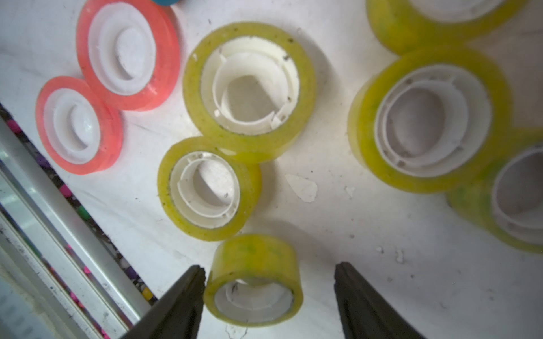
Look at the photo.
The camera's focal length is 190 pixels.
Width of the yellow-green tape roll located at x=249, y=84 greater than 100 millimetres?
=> Nope
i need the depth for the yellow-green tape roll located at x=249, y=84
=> 9.4 centimetres
